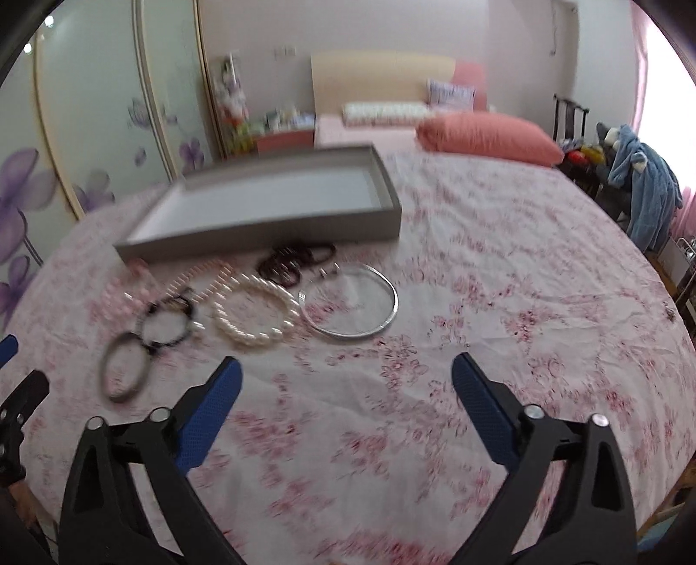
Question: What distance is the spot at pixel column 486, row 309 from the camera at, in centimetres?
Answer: 18.6

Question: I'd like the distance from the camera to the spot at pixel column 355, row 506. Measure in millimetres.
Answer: 102

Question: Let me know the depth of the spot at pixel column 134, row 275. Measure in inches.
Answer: 9.5

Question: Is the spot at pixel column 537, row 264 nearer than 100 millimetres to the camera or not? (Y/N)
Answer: N

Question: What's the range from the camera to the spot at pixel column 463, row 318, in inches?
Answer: 7.2

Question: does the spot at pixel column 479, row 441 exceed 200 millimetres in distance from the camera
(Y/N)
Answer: N

